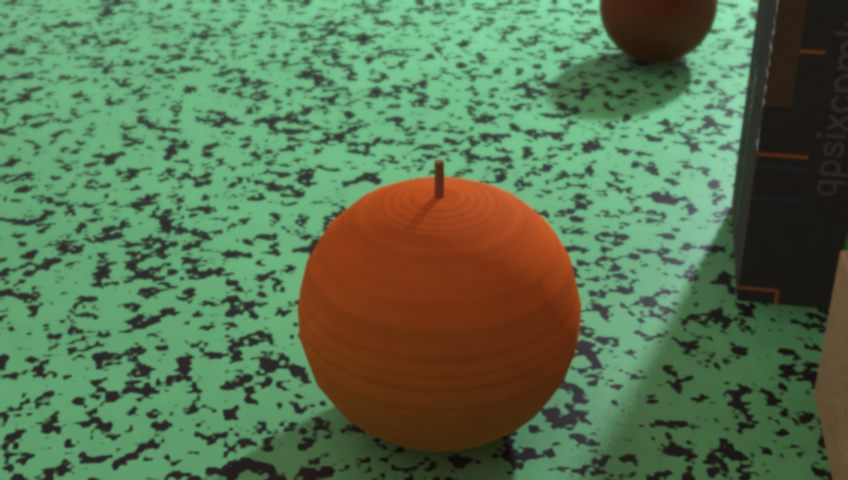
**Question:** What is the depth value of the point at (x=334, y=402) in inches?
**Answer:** That's 12.7 inches.

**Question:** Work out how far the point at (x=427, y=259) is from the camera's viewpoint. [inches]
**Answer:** 11.9 inches.

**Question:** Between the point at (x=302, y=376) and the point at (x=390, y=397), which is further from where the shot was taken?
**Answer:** It would be the point at (x=302, y=376).

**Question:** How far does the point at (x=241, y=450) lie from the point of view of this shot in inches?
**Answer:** Maybe 13.4 inches.

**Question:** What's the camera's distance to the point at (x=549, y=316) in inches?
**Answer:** About 12.2 inches from the camera.

